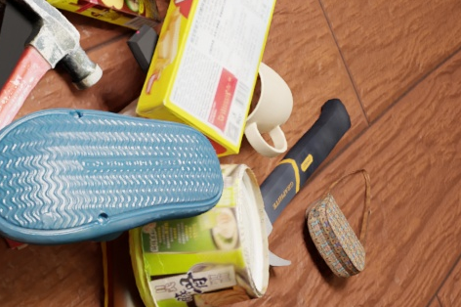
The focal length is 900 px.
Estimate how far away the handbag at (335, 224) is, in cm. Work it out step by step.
Edge pixels: (343, 176), (342, 278)
Real size ≈ 12.6 cm
Size in pixels = √((343 − 342)² + (278 − 176)²) = 102 px
Distance from the camera = focal length × real size ÷ size in pixels = 900 × 12.6 ÷ 102 = 111.2 cm
